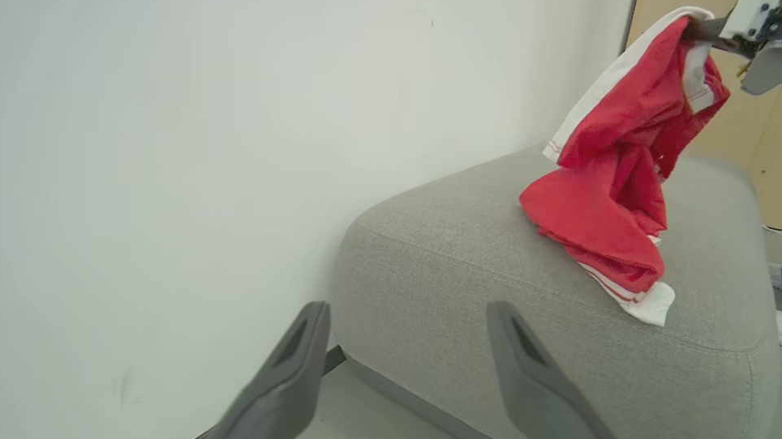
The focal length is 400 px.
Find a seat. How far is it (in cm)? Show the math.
Pixel: (482, 243)
Edges: (351, 225), (779, 369)
Apparent size = sqrt((779 - 351)^2 + (369 - 225)^2) = 452 px
Actual size: about 50.4 cm
Depth = focal length * actual size / apparent size = 400 * 50.4 / 452 = 44.6 cm
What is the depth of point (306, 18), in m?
0.455
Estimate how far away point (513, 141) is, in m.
1.002
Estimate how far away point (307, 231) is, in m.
0.578
